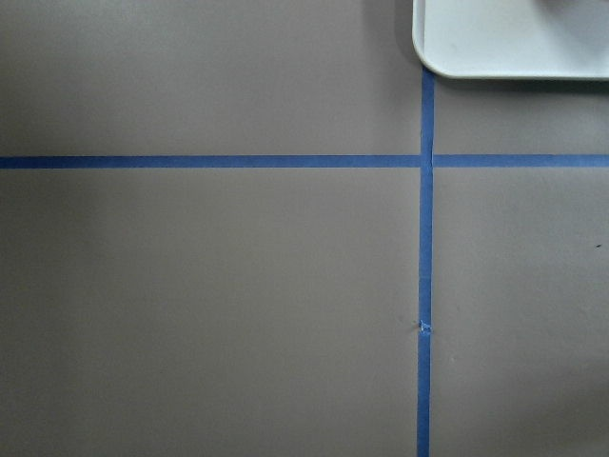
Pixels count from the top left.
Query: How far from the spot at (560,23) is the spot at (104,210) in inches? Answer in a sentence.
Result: I'd say 15.5 inches.
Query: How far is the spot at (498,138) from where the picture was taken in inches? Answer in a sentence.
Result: I'd say 13.8 inches.
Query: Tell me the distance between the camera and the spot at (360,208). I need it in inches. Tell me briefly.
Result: Approximately 14.1 inches.
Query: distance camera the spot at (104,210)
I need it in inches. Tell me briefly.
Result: Roughly 14.5 inches.
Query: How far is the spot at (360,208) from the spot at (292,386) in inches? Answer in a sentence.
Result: They're about 6.2 inches apart.
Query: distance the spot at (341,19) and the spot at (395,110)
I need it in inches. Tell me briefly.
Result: roughly 3.3 inches
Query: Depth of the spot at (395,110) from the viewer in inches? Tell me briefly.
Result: Depth: 13.9 inches.
